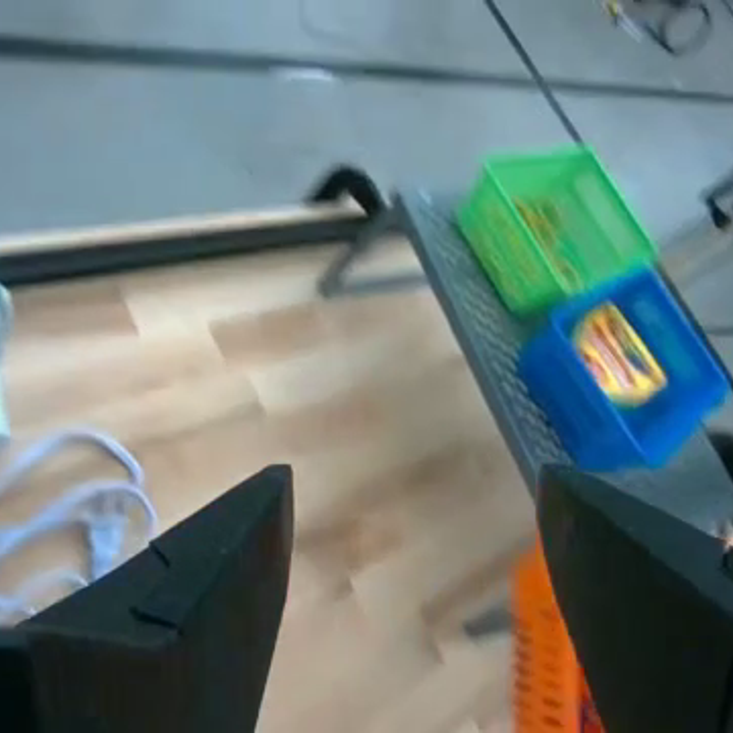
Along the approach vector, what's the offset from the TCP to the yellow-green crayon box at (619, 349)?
37.5 cm
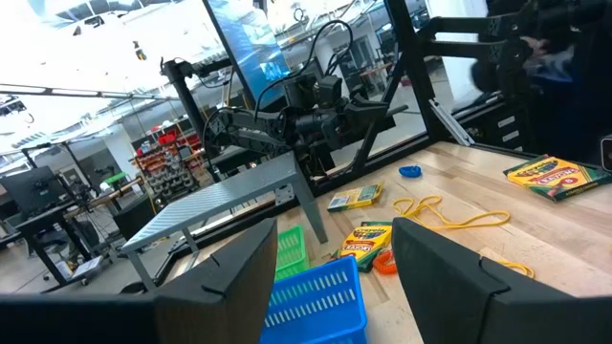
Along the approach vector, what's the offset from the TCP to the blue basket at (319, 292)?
20.0 cm
